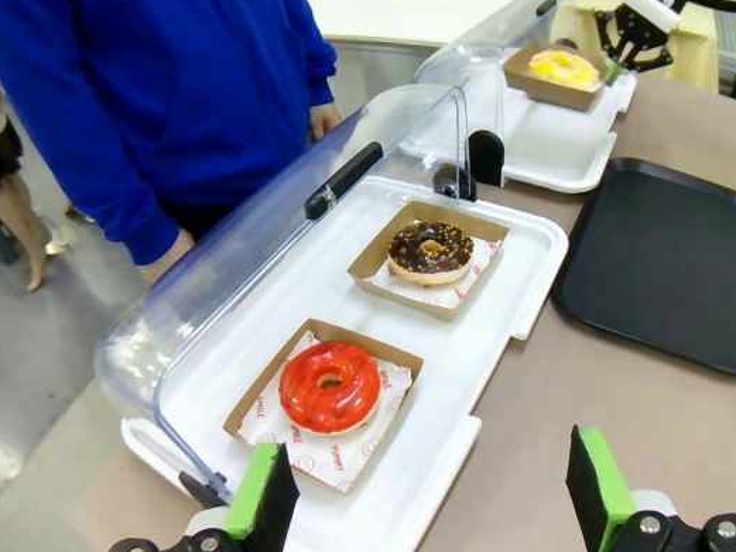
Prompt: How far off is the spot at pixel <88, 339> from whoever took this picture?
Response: 192.7 cm.

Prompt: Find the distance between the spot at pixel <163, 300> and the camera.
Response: 34.9 cm.

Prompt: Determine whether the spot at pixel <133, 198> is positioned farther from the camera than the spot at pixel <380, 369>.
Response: Yes.

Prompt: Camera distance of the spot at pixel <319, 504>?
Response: 39.9 cm.

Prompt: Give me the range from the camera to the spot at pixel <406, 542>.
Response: 35.4 cm.

